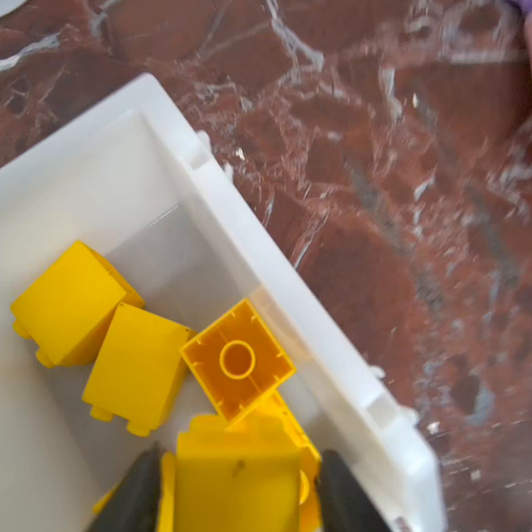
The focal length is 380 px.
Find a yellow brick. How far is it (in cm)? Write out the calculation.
Location: (239, 469)
Endpoints: (177, 477), (299, 480)
Size in pixels = √((299 - 177)² + (480 - 477)²) = 122 px
True size ≈ 2.9 cm
Distance = focal length × true size / size in pixels = 380 × 2.9 / 122 = 9.0 cm
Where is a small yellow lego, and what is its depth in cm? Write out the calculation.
Location: (65, 307)
Endpoints: (39, 277), (102, 340)
Size in pixels = √((102 - 39)² + (340 - 277)²) = 89 px
True size ≈ 3.6 cm
Distance = focal length × true size / size in pixels = 380 × 3.6 / 89 = 15.4 cm
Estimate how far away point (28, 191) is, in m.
0.117
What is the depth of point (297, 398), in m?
0.176
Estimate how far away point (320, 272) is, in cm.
19.2
